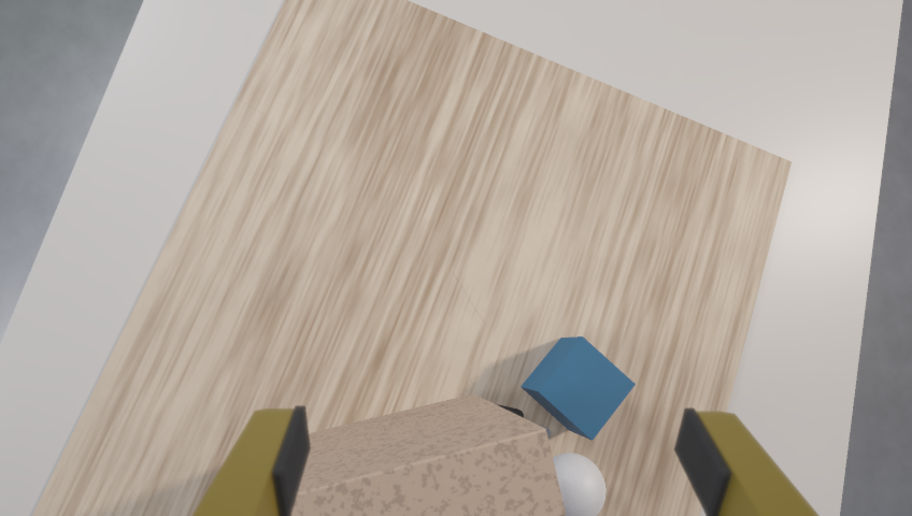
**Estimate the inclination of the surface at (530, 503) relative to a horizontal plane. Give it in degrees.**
0

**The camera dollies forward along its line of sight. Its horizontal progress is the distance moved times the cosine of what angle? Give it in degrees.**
78

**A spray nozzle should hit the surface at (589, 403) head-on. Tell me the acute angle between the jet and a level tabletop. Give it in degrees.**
90

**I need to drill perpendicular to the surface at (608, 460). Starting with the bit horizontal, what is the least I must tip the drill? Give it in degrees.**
90

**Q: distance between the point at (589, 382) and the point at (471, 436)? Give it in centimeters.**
14

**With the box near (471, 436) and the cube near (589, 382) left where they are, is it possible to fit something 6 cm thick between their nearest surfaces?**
no

